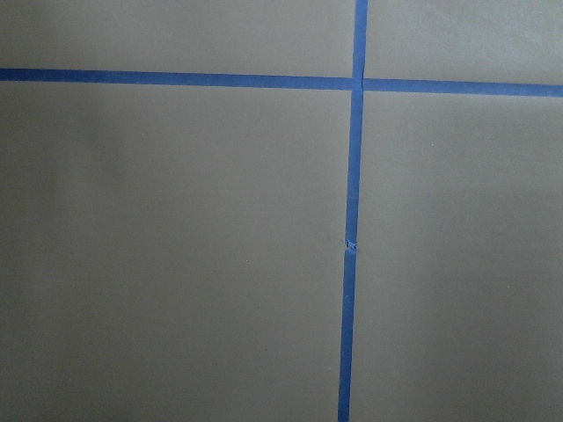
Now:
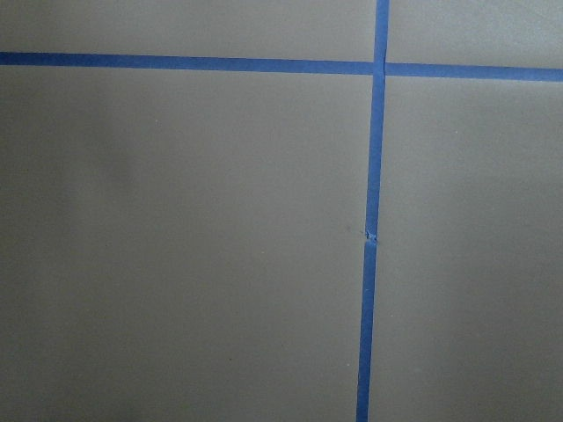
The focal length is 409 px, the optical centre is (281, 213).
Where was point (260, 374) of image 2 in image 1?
[245, 377]
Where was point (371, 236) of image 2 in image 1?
[351, 244]
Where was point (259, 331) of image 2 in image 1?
[244, 336]
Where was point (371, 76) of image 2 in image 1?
[350, 92]
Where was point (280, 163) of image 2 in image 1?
[262, 175]
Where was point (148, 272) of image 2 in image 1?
[136, 280]
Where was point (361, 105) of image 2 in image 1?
[340, 119]
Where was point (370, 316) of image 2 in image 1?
[350, 321]
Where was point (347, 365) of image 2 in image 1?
[329, 369]
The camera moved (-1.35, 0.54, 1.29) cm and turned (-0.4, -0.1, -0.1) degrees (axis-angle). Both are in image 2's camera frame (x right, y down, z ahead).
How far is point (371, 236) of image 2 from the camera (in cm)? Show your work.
Same point in image 1: (351, 244)
Lens distortion: small
Corrected for the turn = (351, 244) rotated by (0.4, 0.1, 0.1) degrees = (352, 241)
Shift in x = 352 - 371 = -19 px
Pixels from centre = 352 - 281 = 71 px
Depth = (focal length · move right - pixels from centre · move ahead) / shift = (409 · (-1.35) - 71 · 1.29) / (-19) = (-552.15 - 91.59) / (-19) = -643.74 / (-19) = 33.9 cm
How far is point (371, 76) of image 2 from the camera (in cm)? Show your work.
Same point in image 1: (350, 92)
Lens distortion: small
Corrected for the turn = (350, 92) rotated by (0.4, 0.1, 0.1) degrees = (351, 89)
Shift in x = 351 - 371 = -20 px
Pixels from centre = 351 - 281 = 70 px
Depth = (focal length · move right - pixels from centre · move ahead) / shift = (409 · (-1.35) - 70 · 1.29) / (-20) = (-552.15 - 90.3) / (-20) = -642.45 / (-20) = 32.1 cm
